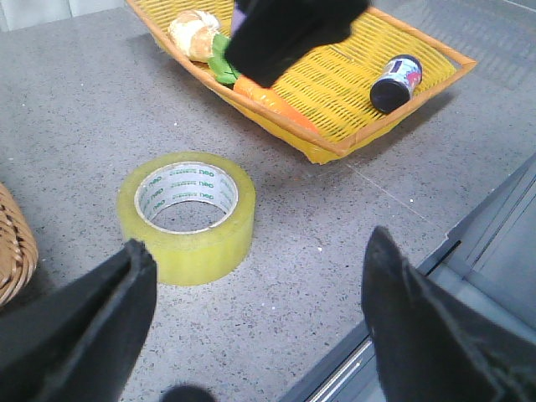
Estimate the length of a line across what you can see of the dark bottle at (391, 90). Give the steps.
Physical size ≈ 8.2 cm
Edge pixels: (378, 110), (415, 58)
Size in pixels = √((415 − 378)² + (110 − 58)²) = 64 px
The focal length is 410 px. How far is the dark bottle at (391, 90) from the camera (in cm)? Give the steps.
Distance from the camera = focal length × physical size ÷ size in pixels = 410 × 8.2 ÷ 64 = 52.5 cm
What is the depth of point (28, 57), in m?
0.563
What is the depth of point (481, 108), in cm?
55.4
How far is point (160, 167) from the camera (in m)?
0.359
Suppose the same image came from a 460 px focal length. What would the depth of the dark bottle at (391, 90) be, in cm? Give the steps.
Distance from the camera = focal length × physical size ÷ size in pixels = 460 × 8.2 ÷ 64 = 58.9 cm
